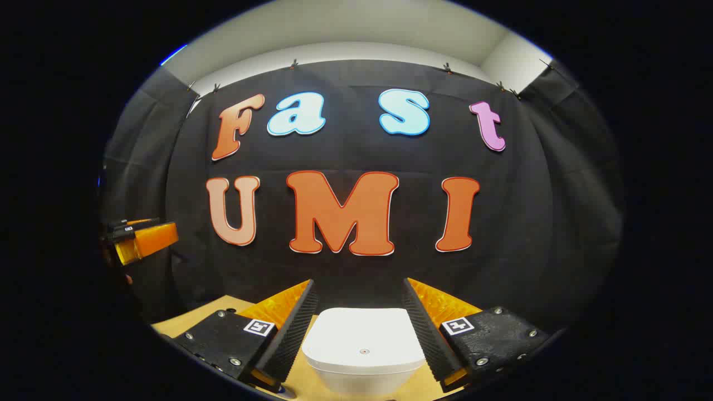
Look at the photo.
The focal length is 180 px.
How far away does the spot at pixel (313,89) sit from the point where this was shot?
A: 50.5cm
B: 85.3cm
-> A
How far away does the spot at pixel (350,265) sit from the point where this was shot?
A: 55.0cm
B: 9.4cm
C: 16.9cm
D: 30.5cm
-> A
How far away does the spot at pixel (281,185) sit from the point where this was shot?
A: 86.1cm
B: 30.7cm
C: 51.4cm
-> C
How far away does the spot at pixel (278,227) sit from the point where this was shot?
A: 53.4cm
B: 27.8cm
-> A
